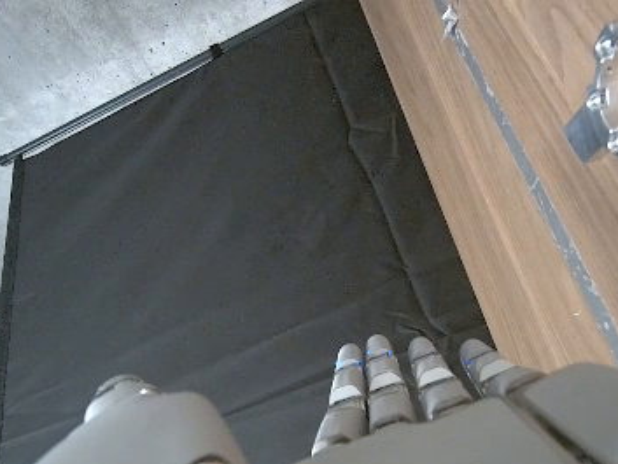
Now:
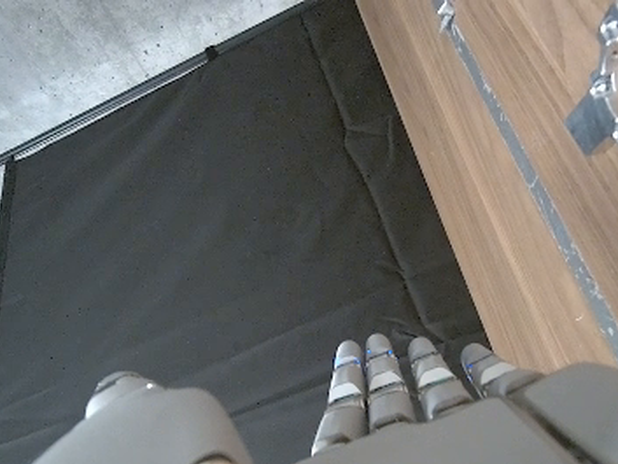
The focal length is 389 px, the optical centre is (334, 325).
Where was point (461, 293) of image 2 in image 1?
[464, 288]
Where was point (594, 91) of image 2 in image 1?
[590, 104]
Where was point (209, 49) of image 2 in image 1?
[213, 48]
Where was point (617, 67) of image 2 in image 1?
[611, 82]
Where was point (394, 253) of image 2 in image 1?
[398, 249]
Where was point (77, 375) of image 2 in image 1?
[89, 370]
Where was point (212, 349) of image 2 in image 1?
[222, 344]
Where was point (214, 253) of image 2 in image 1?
[222, 250]
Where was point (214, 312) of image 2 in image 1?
[223, 308]
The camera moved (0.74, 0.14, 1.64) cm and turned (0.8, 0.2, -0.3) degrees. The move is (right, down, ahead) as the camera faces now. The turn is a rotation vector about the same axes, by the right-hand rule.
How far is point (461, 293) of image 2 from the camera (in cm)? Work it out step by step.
Match in image 1: (464, 288)
Lens distortion: small
With the camera's turn undone = (464, 288) rotated by (-0.8, -0.2, 0.3) degrees = (463, 294)
Disparity in x = 463 - 461 = 2 px, too small to triangulate
Depth ≈ 54.8 cm
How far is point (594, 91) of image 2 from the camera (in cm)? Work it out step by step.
Match in image 1: (590, 104)
Lens distortion: small, but non-square pixels can throw off triangulation
Depth ≈ 18.8 cm
